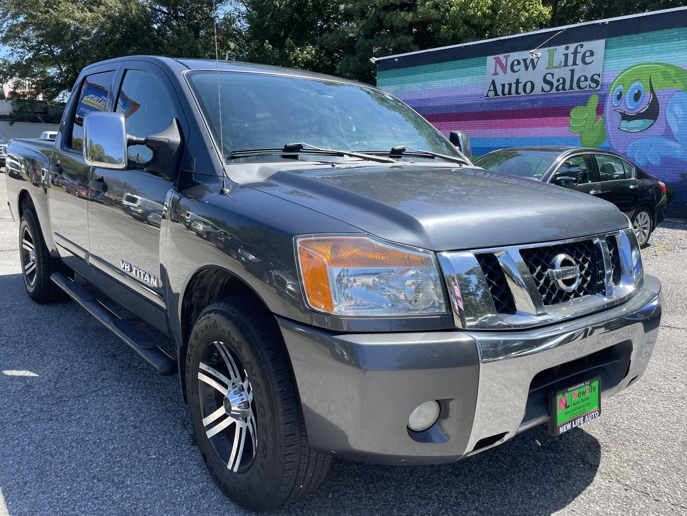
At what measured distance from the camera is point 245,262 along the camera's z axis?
2.13 meters

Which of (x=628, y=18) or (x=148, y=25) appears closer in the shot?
(x=628, y=18)

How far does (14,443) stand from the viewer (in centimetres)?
288

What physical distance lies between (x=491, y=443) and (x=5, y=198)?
14756mm

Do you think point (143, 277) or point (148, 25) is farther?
point (148, 25)

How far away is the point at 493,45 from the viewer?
51.6ft

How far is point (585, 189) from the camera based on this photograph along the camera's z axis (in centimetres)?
782

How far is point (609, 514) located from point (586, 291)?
94 centimetres

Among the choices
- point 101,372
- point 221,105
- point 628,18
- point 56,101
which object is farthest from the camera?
point 56,101

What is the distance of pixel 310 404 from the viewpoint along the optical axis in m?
1.94

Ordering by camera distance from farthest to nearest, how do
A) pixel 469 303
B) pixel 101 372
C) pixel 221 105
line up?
pixel 101 372 → pixel 221 105 → pixel 469 303

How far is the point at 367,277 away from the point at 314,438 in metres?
0.58

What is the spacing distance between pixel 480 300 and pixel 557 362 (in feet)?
1.29

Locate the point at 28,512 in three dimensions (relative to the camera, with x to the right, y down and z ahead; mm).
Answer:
(-1267, 1023, 2339)

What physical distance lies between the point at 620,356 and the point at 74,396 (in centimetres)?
293

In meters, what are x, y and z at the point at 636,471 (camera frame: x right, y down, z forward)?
(1.37, 1.00, 2.67)

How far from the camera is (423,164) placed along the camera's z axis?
308 centimetres

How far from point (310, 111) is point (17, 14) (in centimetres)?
3450

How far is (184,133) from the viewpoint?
2726 millimetres

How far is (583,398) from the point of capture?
2217 mm

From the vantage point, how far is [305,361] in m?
1.91

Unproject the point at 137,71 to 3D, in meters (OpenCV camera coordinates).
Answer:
(-1.17, -1.06, 3.33)
